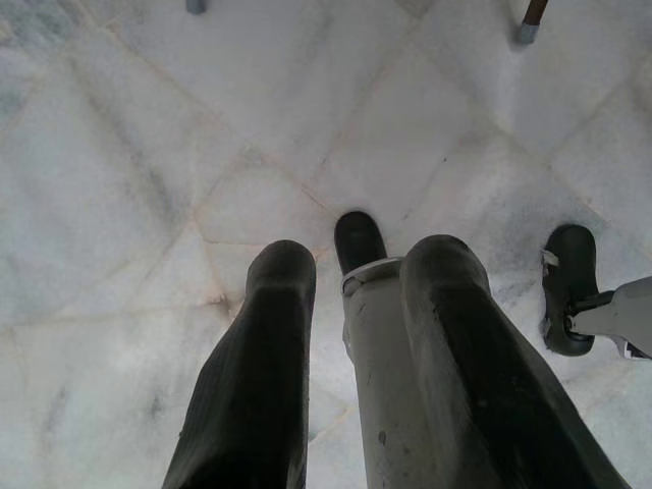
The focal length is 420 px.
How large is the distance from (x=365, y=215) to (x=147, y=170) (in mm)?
324

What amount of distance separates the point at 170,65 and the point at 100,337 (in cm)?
42.2

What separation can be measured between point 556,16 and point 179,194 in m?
0.577

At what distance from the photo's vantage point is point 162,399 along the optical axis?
2.150 feet

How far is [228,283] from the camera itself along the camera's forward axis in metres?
0.625

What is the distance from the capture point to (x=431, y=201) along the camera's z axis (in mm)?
599

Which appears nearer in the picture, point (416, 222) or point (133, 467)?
point (416, 222)

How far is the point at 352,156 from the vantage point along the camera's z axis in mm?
593

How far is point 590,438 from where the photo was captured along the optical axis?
0.072m

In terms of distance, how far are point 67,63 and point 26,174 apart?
0.571 feet

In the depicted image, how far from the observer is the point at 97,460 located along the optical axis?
0.675 m

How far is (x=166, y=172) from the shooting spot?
1.991 ft

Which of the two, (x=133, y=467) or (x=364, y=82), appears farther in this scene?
(x=133, y=467)

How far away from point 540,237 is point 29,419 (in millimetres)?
842

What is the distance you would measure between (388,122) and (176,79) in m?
0.305

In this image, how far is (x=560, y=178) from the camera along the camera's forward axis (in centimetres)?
59.1

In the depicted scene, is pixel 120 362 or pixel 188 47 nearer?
pixel 188 47

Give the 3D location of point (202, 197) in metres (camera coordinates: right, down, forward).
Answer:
(-0.185, -0.070, 0.609)

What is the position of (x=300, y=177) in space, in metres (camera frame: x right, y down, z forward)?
(-0.042, -0.096, 0.599)

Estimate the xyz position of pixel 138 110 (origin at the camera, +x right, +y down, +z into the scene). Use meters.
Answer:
(-0.275, -0.193, 0.597)

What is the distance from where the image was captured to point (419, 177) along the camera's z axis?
1.951 ft
